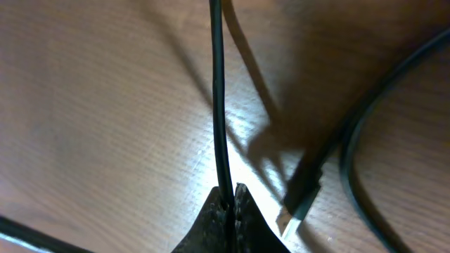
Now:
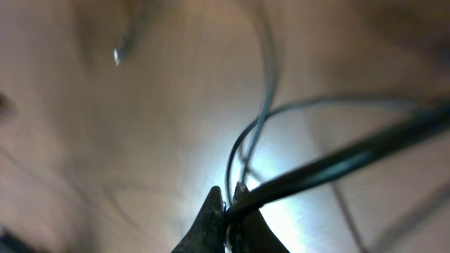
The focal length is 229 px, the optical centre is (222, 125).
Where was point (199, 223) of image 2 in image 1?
on the gripper
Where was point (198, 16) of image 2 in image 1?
out of view
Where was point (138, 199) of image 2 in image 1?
out of view
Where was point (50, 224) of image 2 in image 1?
out of view
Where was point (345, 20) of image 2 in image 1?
out of view
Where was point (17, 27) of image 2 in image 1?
out of view
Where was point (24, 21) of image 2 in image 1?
out of view
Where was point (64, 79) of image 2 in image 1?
out of view
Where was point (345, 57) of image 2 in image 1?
out of view
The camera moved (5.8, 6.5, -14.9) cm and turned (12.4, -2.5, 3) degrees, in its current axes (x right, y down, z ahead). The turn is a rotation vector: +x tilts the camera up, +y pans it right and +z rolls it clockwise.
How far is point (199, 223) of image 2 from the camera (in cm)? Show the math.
Match in image 1: it moves with the camera, so can't triangulate
Estimated depth ~ 7.0 cm
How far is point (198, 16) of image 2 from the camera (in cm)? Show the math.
Match in image 1: out of view, so can't triangulate
Estimated depth ~ 24.1 cm
